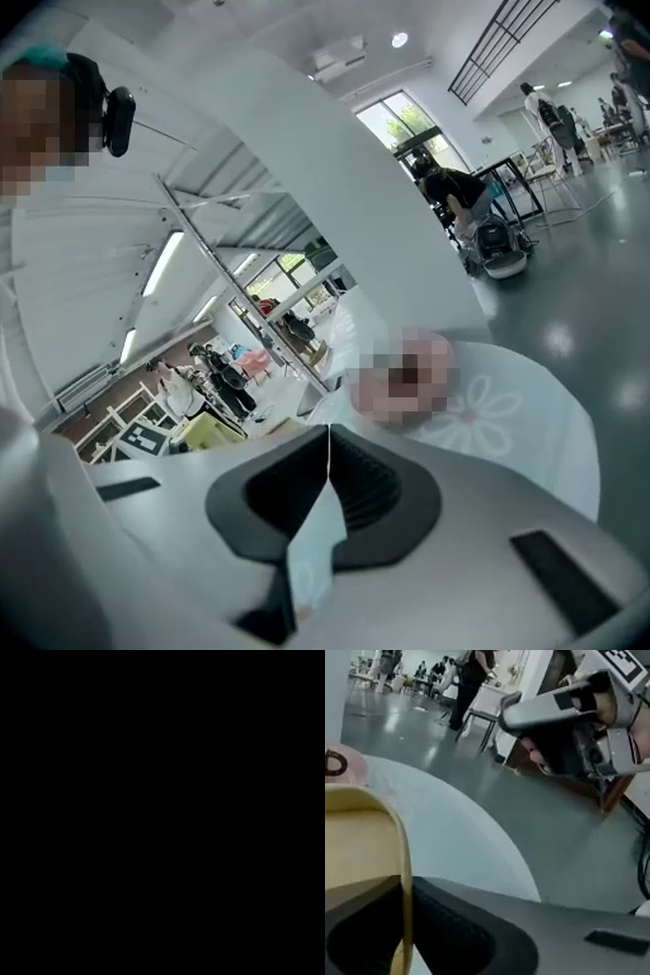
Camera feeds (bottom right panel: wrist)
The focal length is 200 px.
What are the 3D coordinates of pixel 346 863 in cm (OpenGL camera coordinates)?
(-8.9, -3.8, -11.2)

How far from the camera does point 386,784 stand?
386 millimetres

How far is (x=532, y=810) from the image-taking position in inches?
75.86

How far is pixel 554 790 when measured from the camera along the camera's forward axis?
2528 mm

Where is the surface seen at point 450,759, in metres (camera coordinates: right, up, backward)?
(-0.347, 0.524, -1.971)

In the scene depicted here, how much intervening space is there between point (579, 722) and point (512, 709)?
8.3 cm

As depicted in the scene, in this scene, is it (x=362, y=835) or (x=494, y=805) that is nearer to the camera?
(x=362, y=835)

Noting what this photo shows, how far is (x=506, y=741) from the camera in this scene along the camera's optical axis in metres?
2.230

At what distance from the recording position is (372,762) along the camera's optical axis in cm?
41.7

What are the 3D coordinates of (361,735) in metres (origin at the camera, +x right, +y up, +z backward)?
(-1.174, 0.740, -1.581)

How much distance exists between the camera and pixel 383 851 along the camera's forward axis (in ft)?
0.386

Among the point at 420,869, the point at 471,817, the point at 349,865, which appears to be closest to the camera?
the point at 349,865

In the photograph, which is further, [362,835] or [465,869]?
[465,869]

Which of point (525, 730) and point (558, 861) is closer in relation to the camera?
point (525, 730)

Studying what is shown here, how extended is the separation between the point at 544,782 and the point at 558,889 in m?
1.495

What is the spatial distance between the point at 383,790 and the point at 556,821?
1.821 m

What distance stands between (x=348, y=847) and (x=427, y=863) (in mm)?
188

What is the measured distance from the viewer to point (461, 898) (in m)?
0.090

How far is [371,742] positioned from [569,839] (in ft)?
6.518

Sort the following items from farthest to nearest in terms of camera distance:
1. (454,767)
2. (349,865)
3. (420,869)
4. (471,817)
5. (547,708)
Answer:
(454,767), (471,817), (420,869), (547,708), (349,865)

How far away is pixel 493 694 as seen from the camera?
236.4 centimetres

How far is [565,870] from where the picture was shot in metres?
1.519

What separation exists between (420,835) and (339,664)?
18.59 inches
